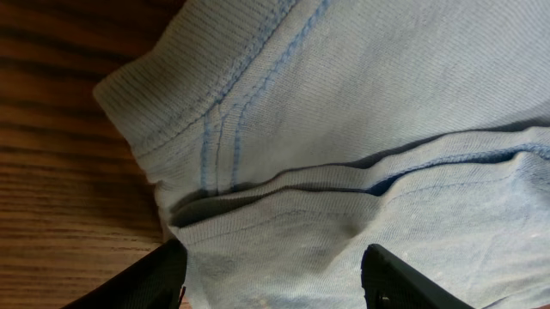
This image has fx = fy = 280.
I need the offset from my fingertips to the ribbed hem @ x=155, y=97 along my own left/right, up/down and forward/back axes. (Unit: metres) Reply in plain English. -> The three-part move needed to put the fingertips on the ribbed hem @ x=155, y=97 is 0.027 m to the left, 0.056 m up and 0.007 m back.
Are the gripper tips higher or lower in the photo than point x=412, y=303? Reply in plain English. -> The gripper tips are higher in the photo.
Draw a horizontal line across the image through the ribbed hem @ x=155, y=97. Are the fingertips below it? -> Yes.
